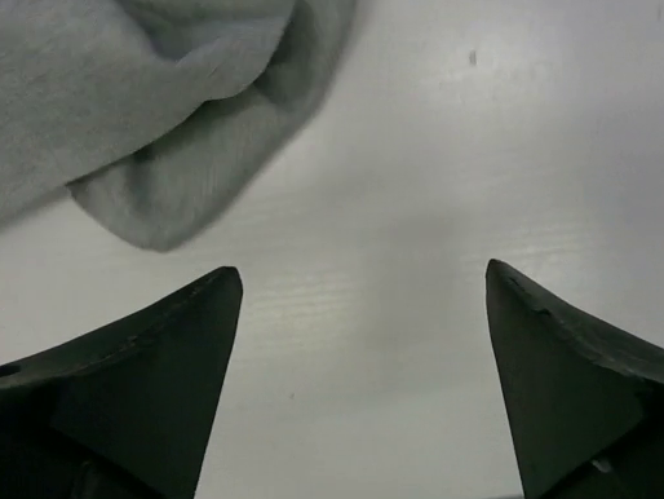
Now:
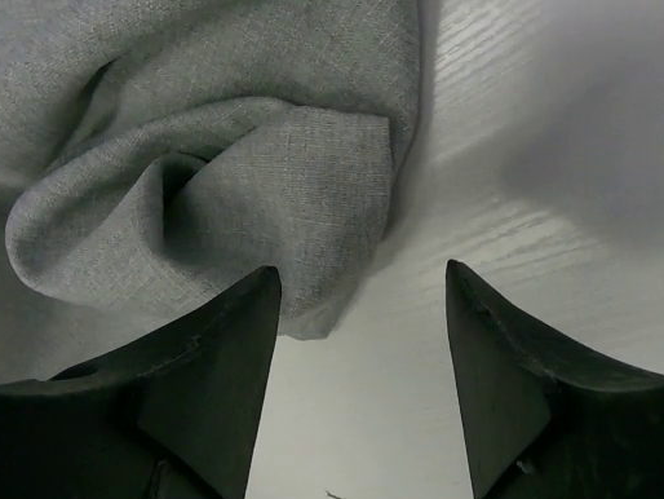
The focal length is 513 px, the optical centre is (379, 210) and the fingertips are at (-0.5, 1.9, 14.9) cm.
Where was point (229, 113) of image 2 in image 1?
[169, 31]
